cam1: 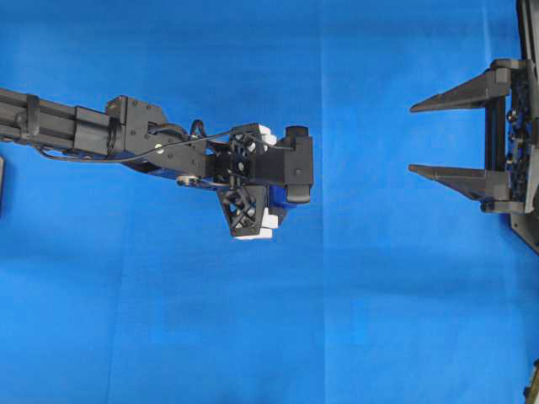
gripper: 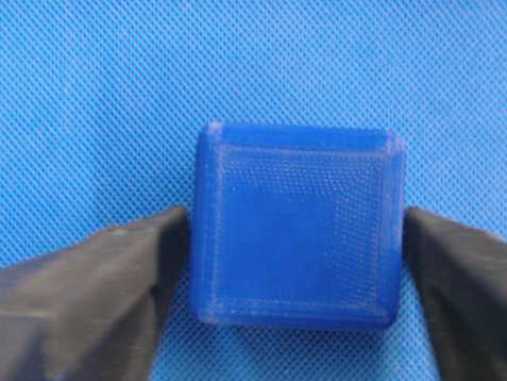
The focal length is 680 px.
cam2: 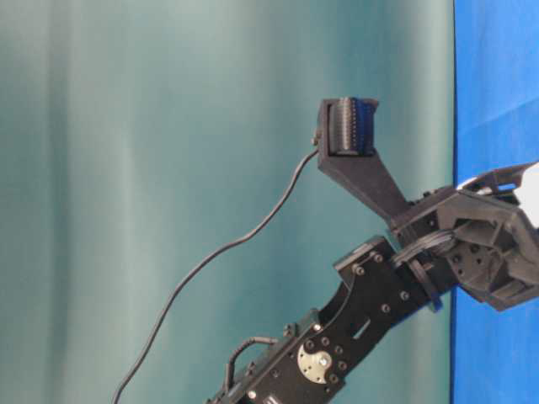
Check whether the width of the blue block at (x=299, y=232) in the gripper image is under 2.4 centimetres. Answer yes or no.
No
